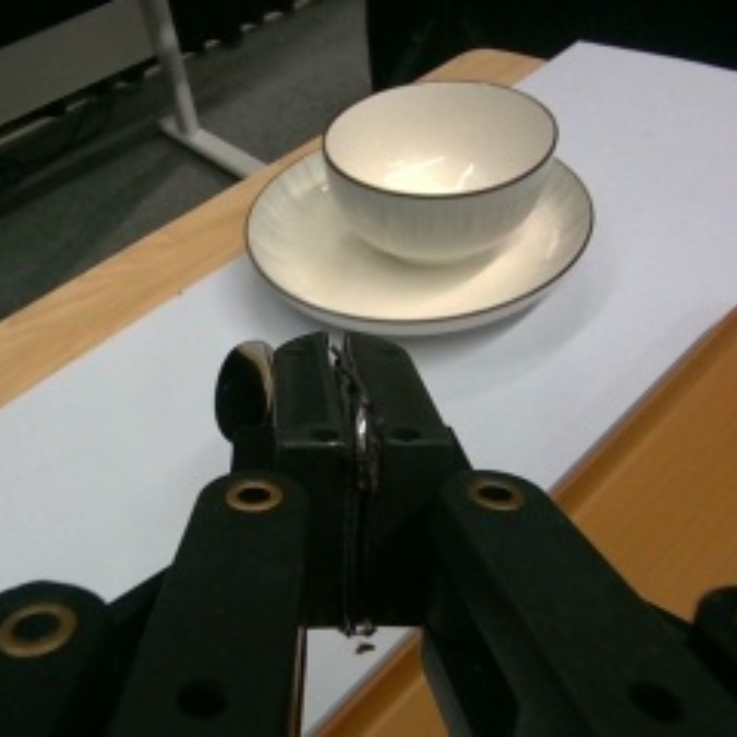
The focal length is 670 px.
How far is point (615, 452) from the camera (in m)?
0.263
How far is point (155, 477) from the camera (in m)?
0.300
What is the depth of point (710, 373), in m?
0.286
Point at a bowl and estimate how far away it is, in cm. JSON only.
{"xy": [437, 148], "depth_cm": 37.1}
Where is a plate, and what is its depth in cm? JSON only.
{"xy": [342, 284], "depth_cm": 36.1}
